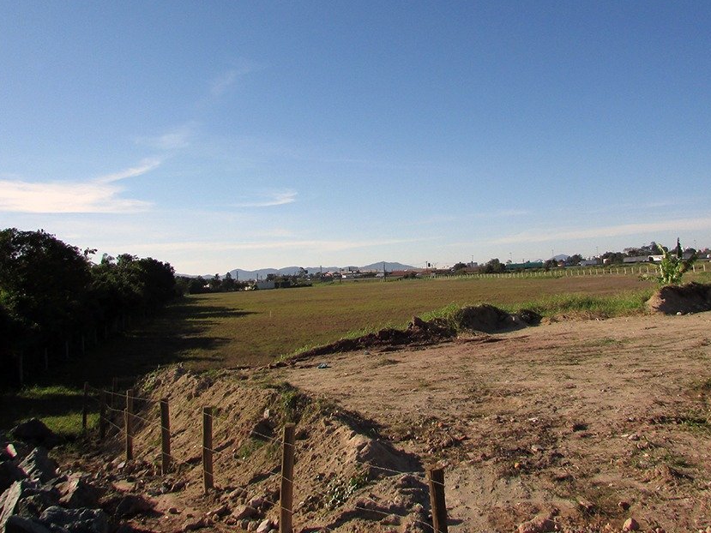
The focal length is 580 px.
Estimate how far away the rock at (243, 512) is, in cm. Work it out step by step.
Edge pixels: (231, 513), (257, 511)
Physical size ≈ 36.6 cm
Size in the image = √((257 - 231)² + (513 - 511)²) = 26 px
Depth = focal length · physical size / size in the image = 580 · 36.6 / 26 = 816.5 cm
